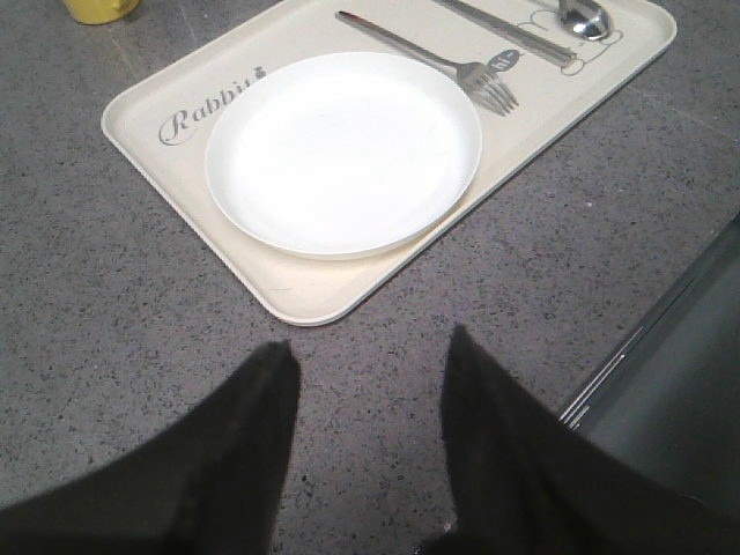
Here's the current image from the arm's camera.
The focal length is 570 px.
* **pixel (431, 153) distance to camera:** 0.385 m.
* **more distant: pixel (685, 82) or pixel (420, 252):** Pixel (685, 82).
* **lens-to-pixel (53, 397) distance:** 0.316 m.
* **estimated depth of pixel (220, 186):** 0.373 m.
* **pixel (600, 69) observed depth:** 0.418 m.
* **pixel (486, 199) depth from viewpoint:** 0.363 m.
